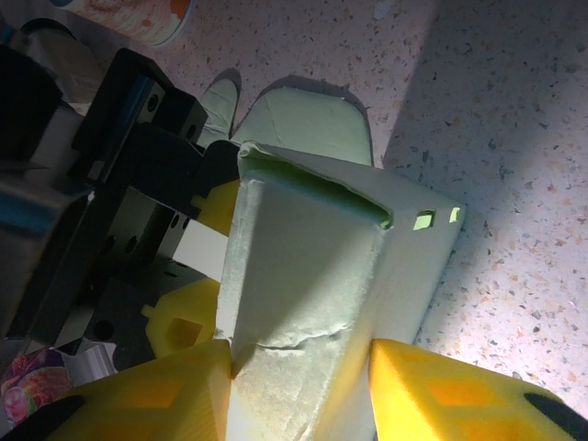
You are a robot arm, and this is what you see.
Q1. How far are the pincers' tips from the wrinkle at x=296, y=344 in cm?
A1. 1.1

